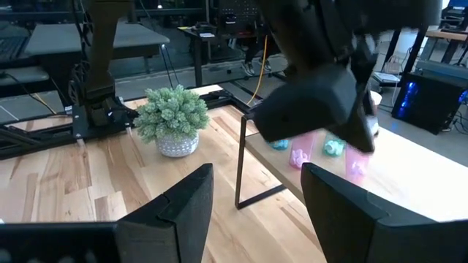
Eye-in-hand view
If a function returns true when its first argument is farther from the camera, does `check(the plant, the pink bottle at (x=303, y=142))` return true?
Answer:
Yes.
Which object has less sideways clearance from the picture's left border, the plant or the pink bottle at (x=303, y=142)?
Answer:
The plant.
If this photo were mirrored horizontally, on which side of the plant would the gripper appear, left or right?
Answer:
Left.
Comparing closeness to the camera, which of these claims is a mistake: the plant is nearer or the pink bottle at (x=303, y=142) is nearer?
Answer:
The plant is nearer.
